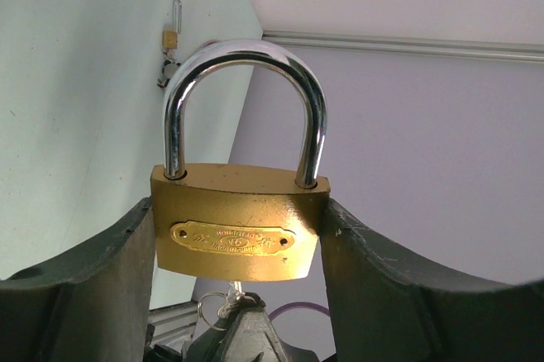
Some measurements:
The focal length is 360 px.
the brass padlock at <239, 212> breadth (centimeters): 5.4
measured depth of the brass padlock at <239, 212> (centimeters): 13.0
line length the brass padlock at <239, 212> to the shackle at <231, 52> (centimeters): 5.7
